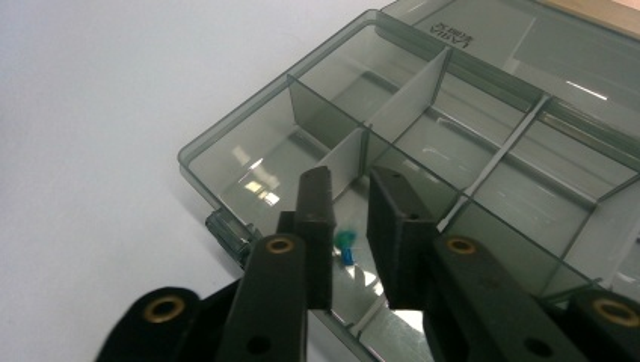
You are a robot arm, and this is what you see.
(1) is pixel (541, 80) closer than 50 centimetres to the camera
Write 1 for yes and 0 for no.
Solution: 1
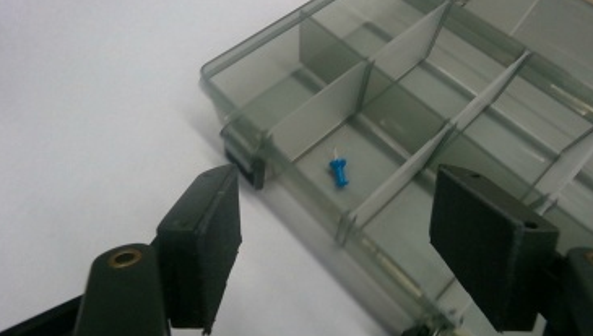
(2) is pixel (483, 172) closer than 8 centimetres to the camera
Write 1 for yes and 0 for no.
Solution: 0
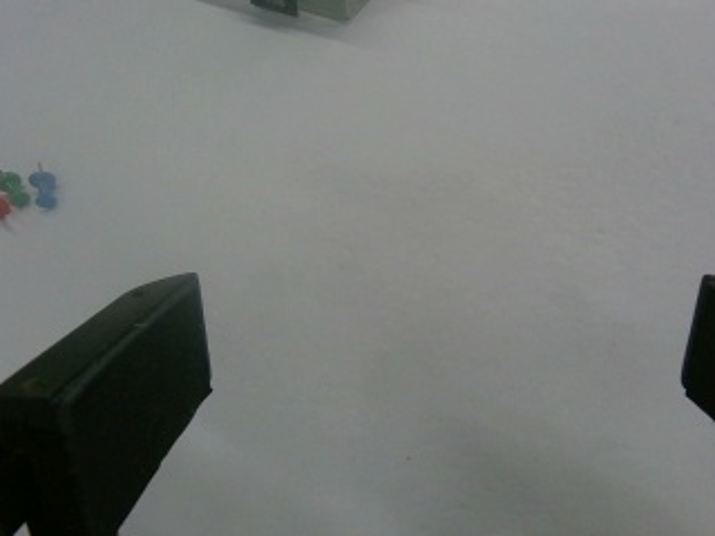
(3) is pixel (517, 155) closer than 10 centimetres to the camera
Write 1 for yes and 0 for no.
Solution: 0
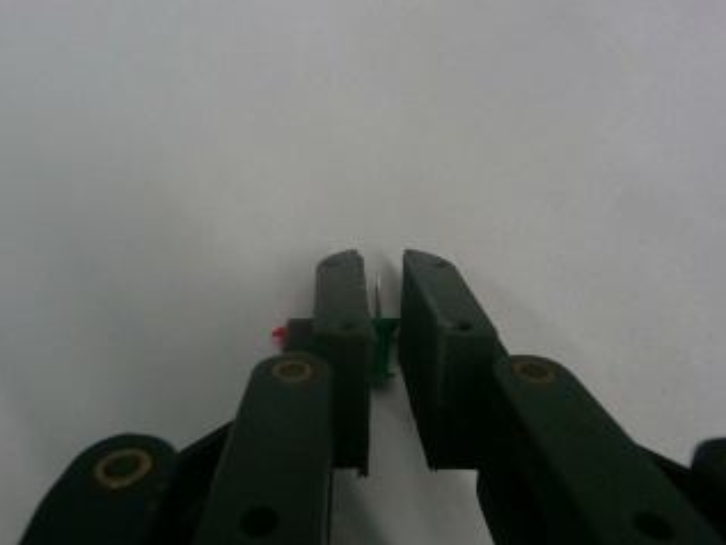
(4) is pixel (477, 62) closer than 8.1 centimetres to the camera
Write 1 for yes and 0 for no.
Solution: 0
